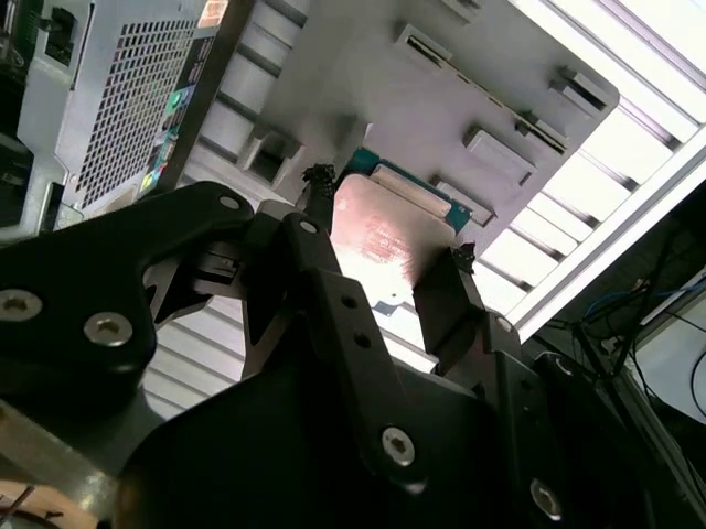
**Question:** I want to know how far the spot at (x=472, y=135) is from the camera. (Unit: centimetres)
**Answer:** approximately 32.3 centimetres

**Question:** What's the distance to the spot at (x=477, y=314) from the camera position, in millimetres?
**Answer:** approximately 126 millimetres

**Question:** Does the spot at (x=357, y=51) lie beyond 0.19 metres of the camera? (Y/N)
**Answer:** Y

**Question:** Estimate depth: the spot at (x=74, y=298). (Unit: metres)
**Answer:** approximately 0.065 metres

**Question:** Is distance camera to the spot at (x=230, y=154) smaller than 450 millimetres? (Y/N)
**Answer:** Y

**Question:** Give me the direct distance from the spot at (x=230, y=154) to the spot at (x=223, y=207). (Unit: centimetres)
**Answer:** approximately 27.8 centimetres

